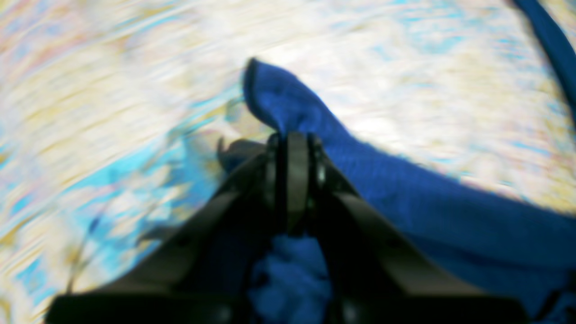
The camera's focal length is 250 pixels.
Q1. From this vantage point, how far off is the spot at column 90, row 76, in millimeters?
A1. 192 millimeters

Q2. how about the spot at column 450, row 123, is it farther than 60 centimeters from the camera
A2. No

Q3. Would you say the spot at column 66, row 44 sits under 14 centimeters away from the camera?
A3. No

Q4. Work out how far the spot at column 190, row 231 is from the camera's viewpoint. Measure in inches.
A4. 2.6 inches

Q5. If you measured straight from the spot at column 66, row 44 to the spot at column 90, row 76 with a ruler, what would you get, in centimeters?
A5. 3.4 centimeters

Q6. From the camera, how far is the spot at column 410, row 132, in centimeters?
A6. 24.5 centimeters

